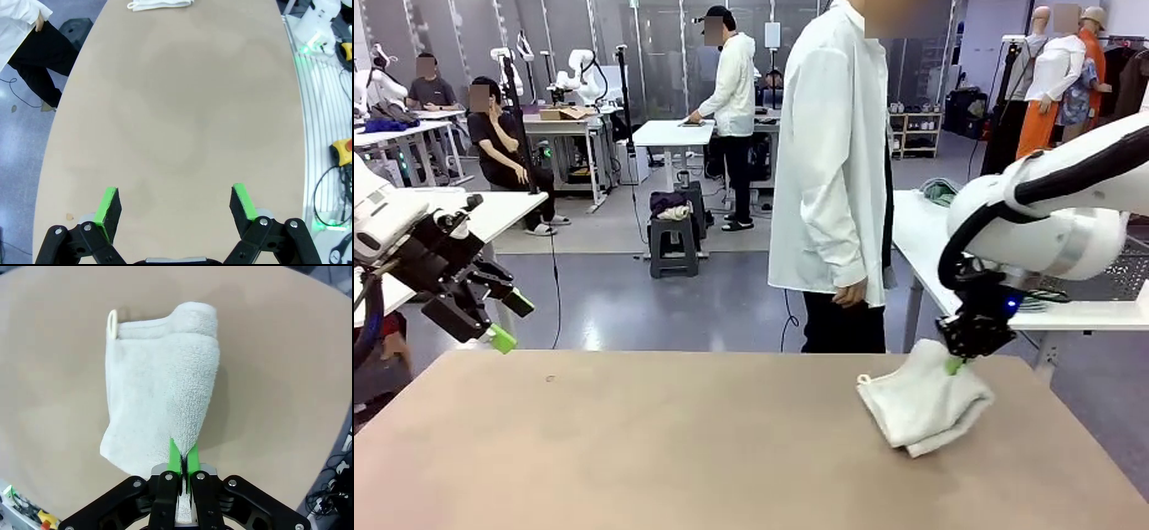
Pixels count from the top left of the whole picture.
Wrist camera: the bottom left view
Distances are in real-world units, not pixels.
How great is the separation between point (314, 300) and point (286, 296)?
0.131 ft

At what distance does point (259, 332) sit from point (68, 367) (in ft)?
0.876

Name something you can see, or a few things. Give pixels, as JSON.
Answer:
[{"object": "towel", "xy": [159, 387]}]

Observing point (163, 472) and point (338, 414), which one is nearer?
point (163, 472)

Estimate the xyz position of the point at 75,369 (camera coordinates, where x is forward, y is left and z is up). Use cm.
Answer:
(26.5, 14.9, 4.9)

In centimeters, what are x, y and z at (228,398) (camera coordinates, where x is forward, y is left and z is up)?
(23.6, -6.3, 0.5)

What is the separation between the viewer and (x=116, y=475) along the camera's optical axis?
1.003 ft

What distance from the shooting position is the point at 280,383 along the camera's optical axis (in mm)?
219

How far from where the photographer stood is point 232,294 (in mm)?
201

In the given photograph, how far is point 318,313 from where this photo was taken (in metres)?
0.185

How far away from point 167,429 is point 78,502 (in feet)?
1.157

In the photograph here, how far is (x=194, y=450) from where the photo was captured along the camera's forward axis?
0.132 m

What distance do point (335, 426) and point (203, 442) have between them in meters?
0.195

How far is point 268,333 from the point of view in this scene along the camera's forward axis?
0.206m

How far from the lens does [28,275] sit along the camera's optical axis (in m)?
0.235

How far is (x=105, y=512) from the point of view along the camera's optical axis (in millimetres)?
79

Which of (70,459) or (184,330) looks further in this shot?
(70,459)

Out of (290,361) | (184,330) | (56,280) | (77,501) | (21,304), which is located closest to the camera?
(184,330)
